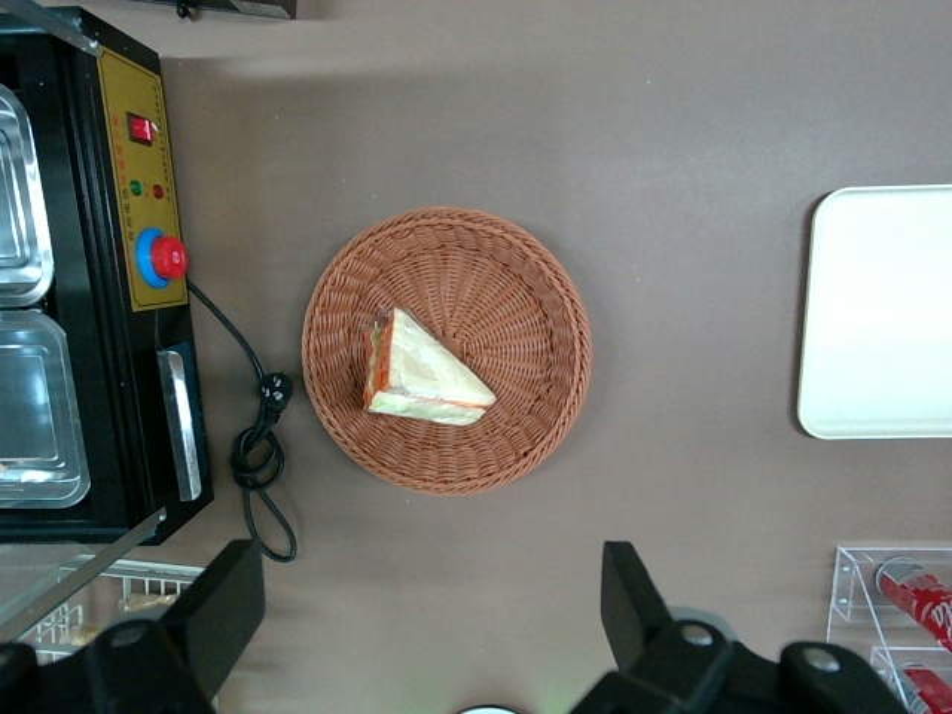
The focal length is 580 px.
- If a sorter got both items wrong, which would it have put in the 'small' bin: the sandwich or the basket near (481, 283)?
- the basket
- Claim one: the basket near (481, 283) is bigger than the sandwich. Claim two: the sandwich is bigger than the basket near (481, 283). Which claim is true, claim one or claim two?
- claim one
